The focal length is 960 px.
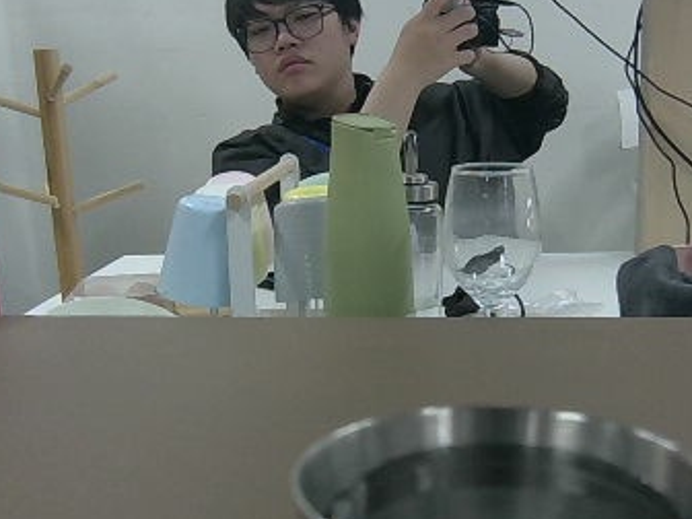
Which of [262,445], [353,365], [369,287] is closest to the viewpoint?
[262,445]

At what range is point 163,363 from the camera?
578 mm

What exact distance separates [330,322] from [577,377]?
18.9 cm

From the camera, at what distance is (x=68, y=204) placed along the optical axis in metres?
1.00

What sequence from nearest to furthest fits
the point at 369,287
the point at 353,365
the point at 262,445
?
the point at 262,445, the point at 353,365, the point at 369,287

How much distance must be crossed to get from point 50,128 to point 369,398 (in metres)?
0.60

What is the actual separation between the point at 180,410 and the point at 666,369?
270mm

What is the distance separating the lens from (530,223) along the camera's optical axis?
719mm

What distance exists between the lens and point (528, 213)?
716mm

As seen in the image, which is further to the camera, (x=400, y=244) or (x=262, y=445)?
(x=400, y=244)

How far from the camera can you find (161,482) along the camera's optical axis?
42.1 cm

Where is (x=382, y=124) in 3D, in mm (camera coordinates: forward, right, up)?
(695, 26, 97)

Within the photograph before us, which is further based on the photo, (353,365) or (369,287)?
(369,287)

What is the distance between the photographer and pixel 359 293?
0.70m

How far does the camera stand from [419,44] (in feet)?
4.27

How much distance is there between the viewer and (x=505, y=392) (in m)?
0.51

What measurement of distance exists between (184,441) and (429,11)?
3.125 ft

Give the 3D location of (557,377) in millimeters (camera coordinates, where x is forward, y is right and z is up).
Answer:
(526, 118, -66)

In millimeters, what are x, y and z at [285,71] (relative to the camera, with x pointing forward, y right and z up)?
(1354, -84, 263)

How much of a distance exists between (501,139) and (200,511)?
118.1cm

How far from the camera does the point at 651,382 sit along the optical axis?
20.18 inches

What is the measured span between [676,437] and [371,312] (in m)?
0.30
